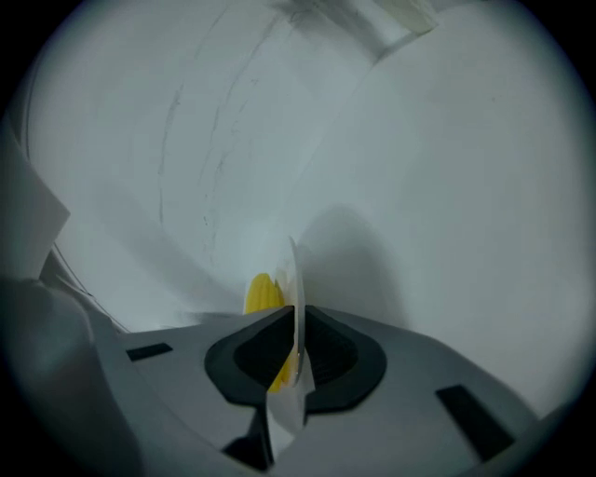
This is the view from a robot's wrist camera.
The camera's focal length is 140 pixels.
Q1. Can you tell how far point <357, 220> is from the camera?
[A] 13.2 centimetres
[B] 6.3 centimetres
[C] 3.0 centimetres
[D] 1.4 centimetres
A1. A

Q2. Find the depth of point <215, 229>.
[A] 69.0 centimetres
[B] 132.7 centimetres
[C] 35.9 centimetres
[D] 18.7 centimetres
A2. C

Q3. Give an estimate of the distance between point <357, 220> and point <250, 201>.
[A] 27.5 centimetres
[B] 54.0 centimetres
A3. A

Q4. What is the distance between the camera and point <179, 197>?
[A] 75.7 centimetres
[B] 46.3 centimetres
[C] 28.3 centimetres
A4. C

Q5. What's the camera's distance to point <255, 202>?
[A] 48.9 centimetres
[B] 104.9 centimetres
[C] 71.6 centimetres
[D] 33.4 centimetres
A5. D

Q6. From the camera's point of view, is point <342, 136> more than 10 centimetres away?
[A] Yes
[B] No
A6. A

